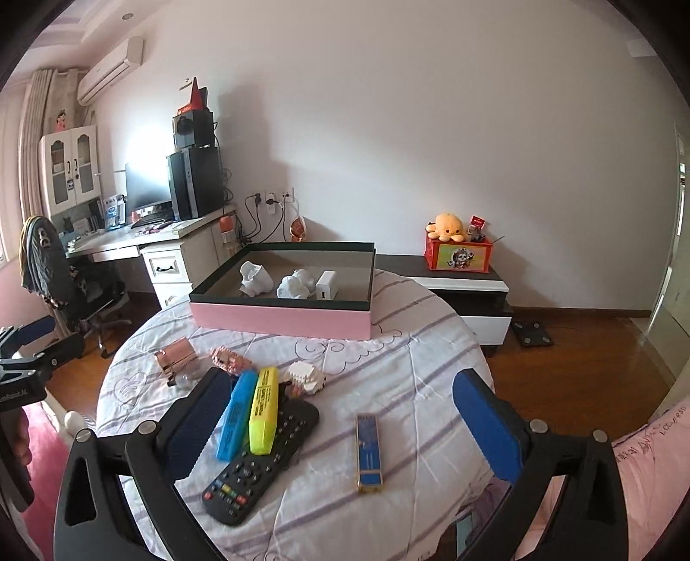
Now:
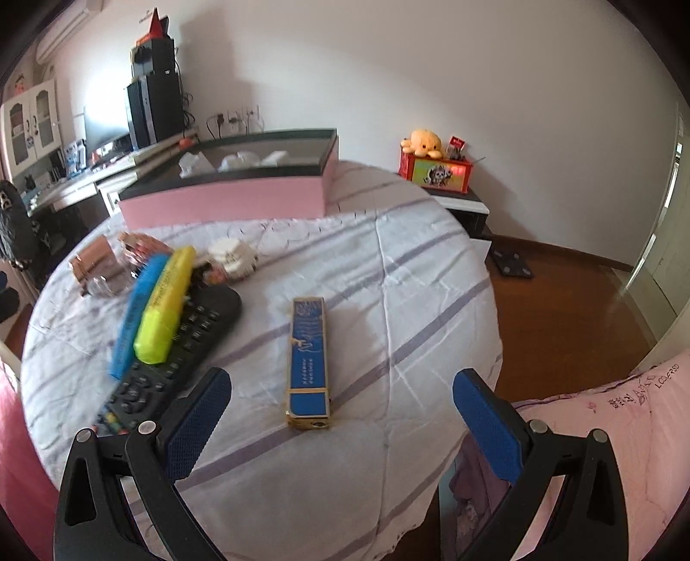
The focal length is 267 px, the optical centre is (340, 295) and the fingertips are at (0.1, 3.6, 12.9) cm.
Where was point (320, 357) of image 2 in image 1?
[376, 452]
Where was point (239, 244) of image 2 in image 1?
[314, 370]
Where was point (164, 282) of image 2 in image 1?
[261, 398]
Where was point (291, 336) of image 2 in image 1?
[357, 438]
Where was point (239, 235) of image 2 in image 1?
[306, 354]
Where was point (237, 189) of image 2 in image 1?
[300, 314]
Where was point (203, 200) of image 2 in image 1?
[269, 317]
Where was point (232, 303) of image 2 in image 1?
[313, 414]
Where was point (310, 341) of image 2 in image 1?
[369, 442]
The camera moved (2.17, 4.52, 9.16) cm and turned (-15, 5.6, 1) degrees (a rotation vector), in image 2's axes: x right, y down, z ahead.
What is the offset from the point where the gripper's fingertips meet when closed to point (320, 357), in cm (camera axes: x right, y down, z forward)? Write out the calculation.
Match in image 1: (376, 452)
Lens distortion: too large to triangulate
Estimated depth ~ 13.2 cm
Right of the camera = (x - centre x) * depth / focal length = (320 - 340) * 13.2 / 267 = -1.0 cm
Down from the camera = (y - centre y) * depth / focal length = (357 - 295) * 13.2 / 267 = 3.1 cm
From the fingertips = (right, down, depth) - fingertips = (-1.0, 3.1, 13.2) - (0.1, 3.6, 12.9) = (-1.1, -0.5, 0.3) cm
Between the fingers? yes
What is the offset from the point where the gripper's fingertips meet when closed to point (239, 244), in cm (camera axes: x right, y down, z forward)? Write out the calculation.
Match in image 1: (314, 370)
Lens distortion: too large to triangulate
Estimated depth ~ 19.1 cm
Right of the camera ~ -7.6 cm
Down from the camera ~ -3.9 cm
From the fingertips = (right, down, depth) - fingertips = (-7.6, -3.9, 19.1) - (0.1, 3.6, 12.9) = (-7.7, -7.5, 6.2) cm
Between the fingers? no
